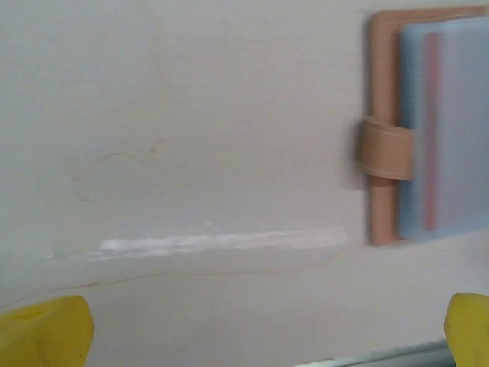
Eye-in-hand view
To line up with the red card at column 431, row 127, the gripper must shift right.
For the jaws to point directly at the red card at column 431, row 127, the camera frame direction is up.
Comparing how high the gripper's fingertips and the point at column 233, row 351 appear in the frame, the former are higher.
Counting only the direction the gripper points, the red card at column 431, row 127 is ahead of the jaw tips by 7.8 centimeters.
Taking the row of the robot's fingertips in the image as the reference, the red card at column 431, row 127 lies above it.
